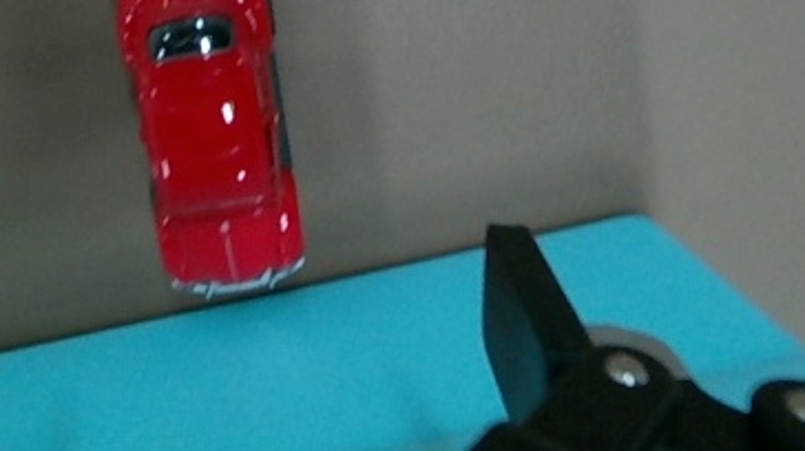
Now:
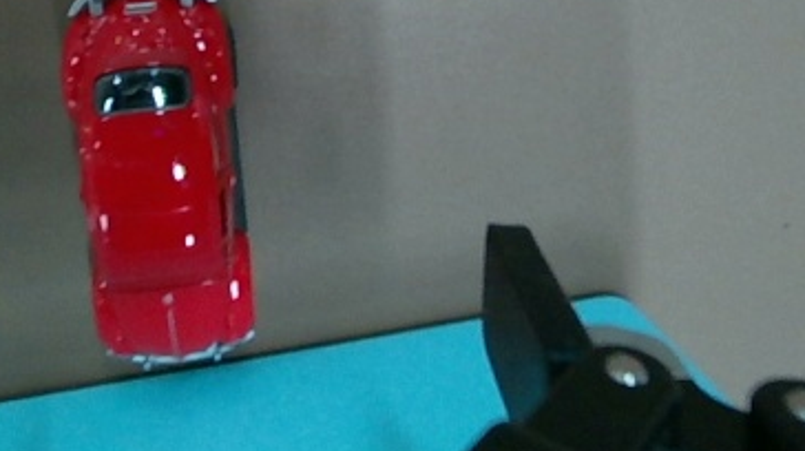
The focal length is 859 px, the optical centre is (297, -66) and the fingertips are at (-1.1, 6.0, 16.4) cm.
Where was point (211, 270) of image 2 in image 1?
[262, 201]
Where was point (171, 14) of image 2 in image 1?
out of view
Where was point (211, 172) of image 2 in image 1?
[256, 112]
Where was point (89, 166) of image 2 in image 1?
[147, 111]
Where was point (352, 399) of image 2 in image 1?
[389, 335]
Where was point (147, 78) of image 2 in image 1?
[194, 30]
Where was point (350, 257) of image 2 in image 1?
[388, 188]
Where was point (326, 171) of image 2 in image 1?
[361, 110]
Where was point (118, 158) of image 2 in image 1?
[172, 102]
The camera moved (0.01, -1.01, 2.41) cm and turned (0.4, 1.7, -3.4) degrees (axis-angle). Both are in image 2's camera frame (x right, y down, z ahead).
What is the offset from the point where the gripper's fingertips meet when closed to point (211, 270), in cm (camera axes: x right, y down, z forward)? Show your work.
In image 1: (262, 201)
Lens distortion: small
With the camera's turn undone = (262, 201) rotated by (-0.4, -1.7, 3.4) degrees = (220, 205)
Parallax in y = 205 - 270 = -65 px
Pixels from centre = 205 - (-66) = 271 px
Depth = (focal length * move down - pixels from centre * move ahead) / parallax = (859 * (-1.01) - 271 * 2.41) / (-65) = (-867.59 - 653.11) / (-65) = -1520.7 / (-65) = 23.4 cm
Right of the camera = (x - centre x) * depth / focal length = (211 - 297) * 23.4 / 859 = -2.3 cm
Down from the camera = (y - centre y) * depth / focal length = (270 - (-66)) * 23.4 / 859 = 9.2 cm
From the fingertips = (right, down, depth) - fingertips = (-2.3, 9.2, 23.4) - (-1.1, 6.0, 16.4) = (-1.2, 3.2, 7.0) cm
Between the fingers? no
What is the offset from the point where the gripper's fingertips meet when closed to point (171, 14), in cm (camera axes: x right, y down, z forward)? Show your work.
In image 1: out of view, so can't triangulate
Depth ~ 22.7 cm
Right of the camera = (x - centre x) * depth / focal length = (171 - 297) * 22.7 / 859 = -3.3 cm
Down from the camera = (y - centre y) * depth / focal length = (14 - (-66)) * 22.7 / 859 = 2.1 cm
From the fingertips = (right, down, depth) - fingertips = (-3.3, 2.1, 22.7) - (-1.1, 6.0, 16.4) = (-2.2, -3.9, 6.3) cm
Between the fingers? no
